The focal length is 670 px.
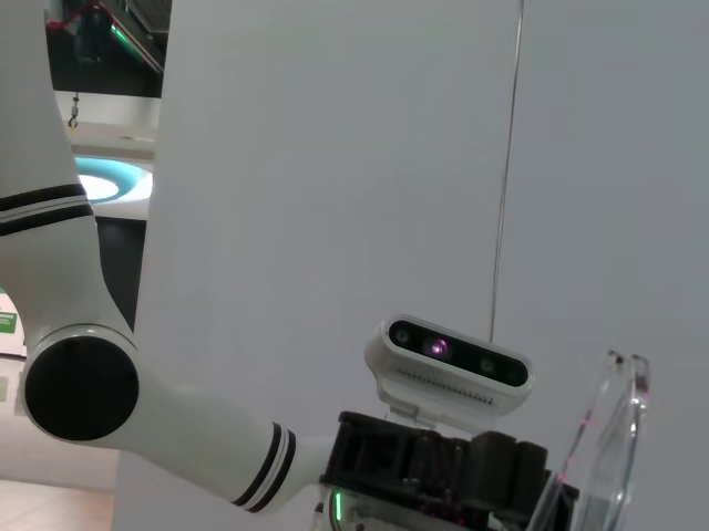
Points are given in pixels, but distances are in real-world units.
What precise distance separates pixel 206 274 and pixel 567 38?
0.48 metres

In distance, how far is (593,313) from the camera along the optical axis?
72.5 centimetres

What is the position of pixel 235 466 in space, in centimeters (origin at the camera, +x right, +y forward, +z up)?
(-8.2, 43.5, -12.9)

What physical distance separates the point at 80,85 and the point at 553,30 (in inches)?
111.66

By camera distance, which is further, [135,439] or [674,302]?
[674,302]

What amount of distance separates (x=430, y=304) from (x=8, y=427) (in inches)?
131.85

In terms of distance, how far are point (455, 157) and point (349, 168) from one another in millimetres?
120

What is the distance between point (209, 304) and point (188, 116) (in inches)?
8.66

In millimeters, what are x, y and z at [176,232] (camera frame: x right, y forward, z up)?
(-213, 773, 40)

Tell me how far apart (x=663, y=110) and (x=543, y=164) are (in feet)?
0.45

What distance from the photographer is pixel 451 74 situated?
0.76 m

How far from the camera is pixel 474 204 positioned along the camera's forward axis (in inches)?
29.24

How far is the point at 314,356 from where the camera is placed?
748 millimetres

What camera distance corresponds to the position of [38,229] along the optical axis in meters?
0.40

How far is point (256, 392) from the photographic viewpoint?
2.467ft

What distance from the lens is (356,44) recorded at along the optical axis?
2.519ft

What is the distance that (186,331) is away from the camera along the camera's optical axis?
2.504 ft

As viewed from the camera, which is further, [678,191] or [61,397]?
[678,191]

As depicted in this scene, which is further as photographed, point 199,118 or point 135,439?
point 199,118

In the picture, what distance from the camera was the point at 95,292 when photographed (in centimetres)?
42.3

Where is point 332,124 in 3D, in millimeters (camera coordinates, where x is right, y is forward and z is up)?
(-33, 763, 163)
